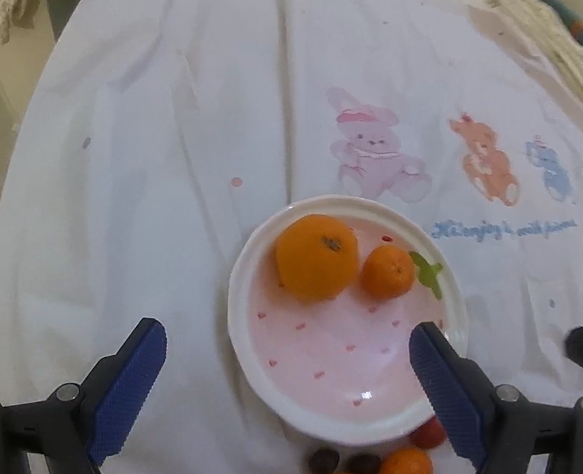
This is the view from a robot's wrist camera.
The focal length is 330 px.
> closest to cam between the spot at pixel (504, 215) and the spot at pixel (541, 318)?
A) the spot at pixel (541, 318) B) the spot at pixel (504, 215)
A
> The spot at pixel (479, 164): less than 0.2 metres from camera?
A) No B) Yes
A
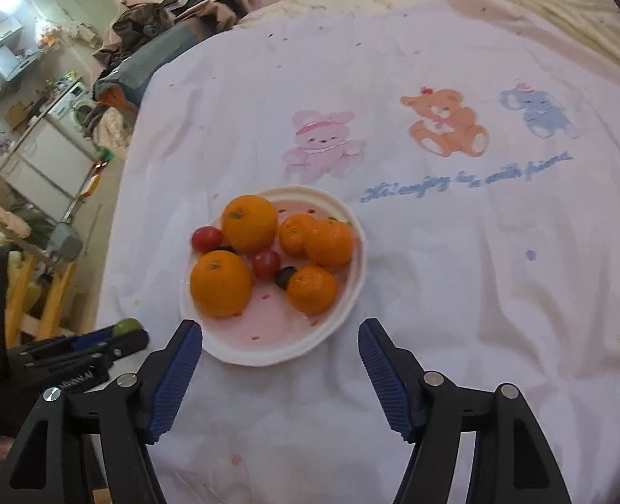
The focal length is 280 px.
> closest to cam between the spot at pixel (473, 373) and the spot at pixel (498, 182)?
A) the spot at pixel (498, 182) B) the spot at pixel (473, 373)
B
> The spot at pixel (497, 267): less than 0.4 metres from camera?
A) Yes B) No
A
